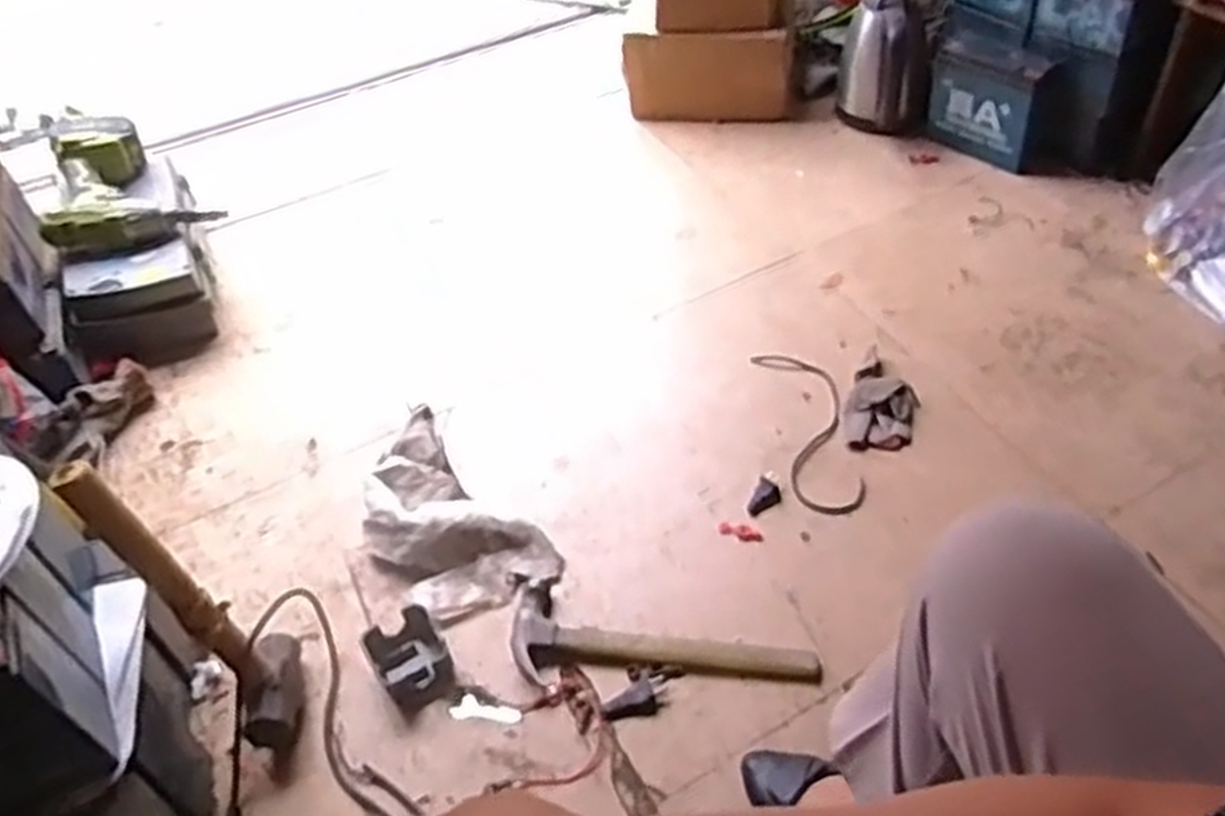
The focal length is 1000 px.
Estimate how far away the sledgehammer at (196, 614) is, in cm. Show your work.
Edge pixels: (77, 461), (296, 747)
True span across the view ≈ 32.0 cm
Span in the image = √((296 − 77)² + (747 − 461)²) = 360 px
Depth = focal length × true span ÷ span in the image = 1000 × 32.0 ÷ 360 = 88.9 cm
